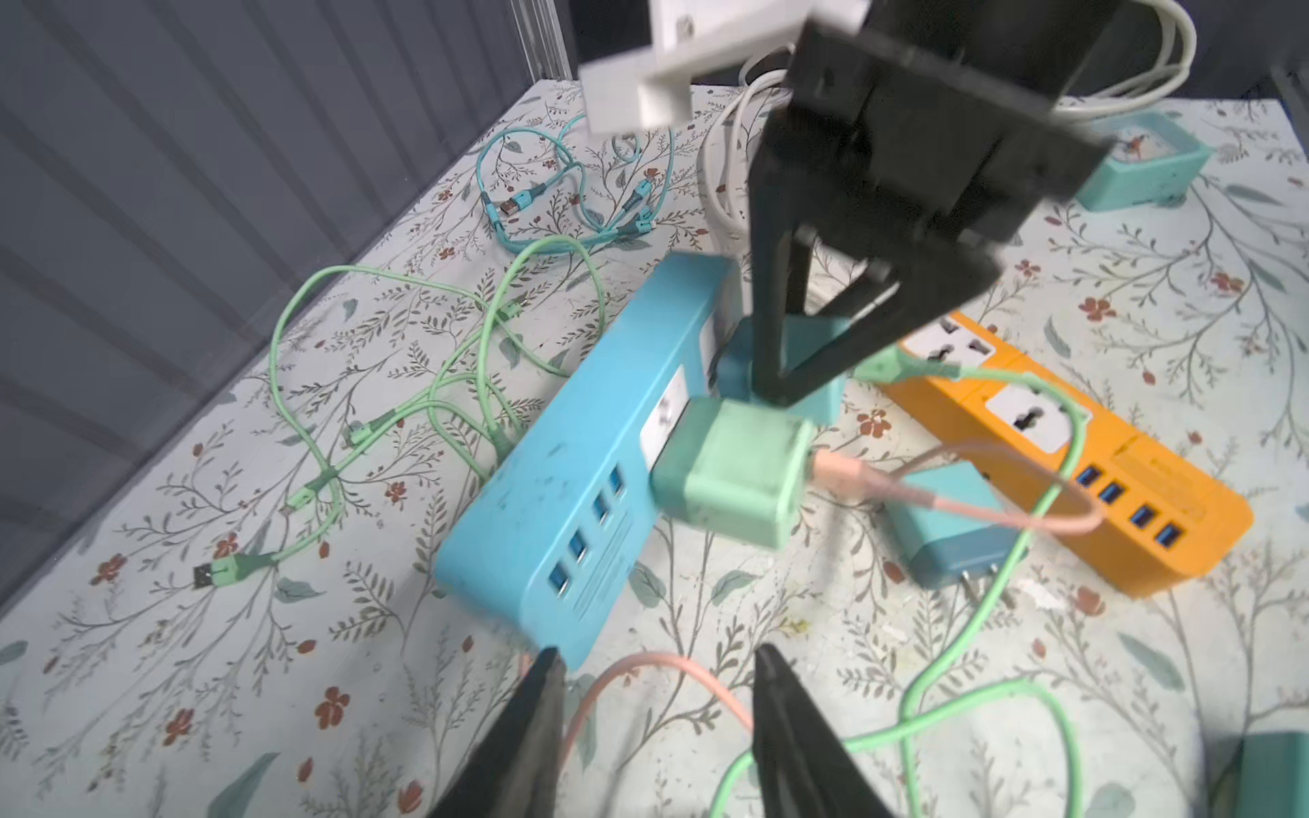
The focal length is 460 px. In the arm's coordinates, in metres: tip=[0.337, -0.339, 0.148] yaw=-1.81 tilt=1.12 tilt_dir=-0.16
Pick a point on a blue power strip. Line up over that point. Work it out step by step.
Blue power strip: pixel (567, 454)
Going straight down, the gripper lands at: (704, 723)
Gap right in the picture ≈ -0.027 m
Gap up in the picture ≈ 0.055 m
Picture right, in the arm's axes = (cos(yaw), sin(yaw)) = (cos(-1.81), sin(-1.81)) = (-0.237, -0.972)
Picture up, in the arm's axes = (-sin(yaw), cos(yaw)) = (0.972, -0.237)
Move = gap right × picture right + gap up × picture up = -0.027 × (-0.237, -0.972) + 0.055 × (0.972, -0.237) = (0.060, 0.013) m
Goal = tip + move = (0.337, -0.339) + (0.060, 0.013) = (0.397, -0.326) m
Length of the move = √(0.060² + 0.013²) = 0.061 m
Already lined up (within 0.02 m)? 0.061 ≥ 0.02, so no
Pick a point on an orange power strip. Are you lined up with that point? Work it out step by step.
Orange power strip: pixel (1134, 495)
Going straight down, the gripper lands at: (704, 723)
Gap right in the picture ≈ 0.192 m
Gap up in the picture ≈ 0.071 m
Picture right, in the arm's axes = (cos(yaw), sin(yaw)) = (cos(-1.81), sin(-1.81)) = (-0.237, -0.972)
Picture up, in the arm's axes = (-sin(yaw), cos(yaw)) = (0.972, -0.237)
Move = gap right × picture right + gap up × picture up = 0.192 × (-0.237, -0.972) + 0.071 × (0.972, -0.237) = (0.024, -0.203) m
Goal = tip + move = (0.337, -0.339) + (0.024, -0.203) = (0.361, -0.542) m
Length of the move = √(0.024² + (-0.203)²) = 0.204 m
Lined up (within 0.02 m)? 0.204 ≥ 0.02, so no
